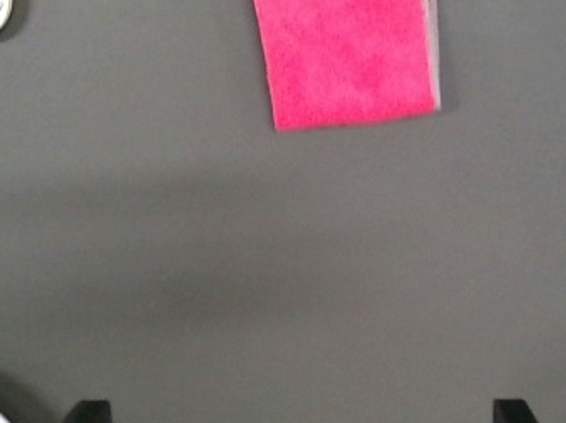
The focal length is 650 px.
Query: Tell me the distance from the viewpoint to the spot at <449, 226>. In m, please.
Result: 0.491 metres.
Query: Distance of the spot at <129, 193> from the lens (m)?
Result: 0.511 metres.
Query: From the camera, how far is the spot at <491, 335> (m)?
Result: 0.514 metres.
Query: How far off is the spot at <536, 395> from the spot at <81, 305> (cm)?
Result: 38.3 centimetres.
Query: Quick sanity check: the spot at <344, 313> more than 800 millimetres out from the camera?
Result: No.
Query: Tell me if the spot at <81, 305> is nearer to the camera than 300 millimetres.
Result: No.
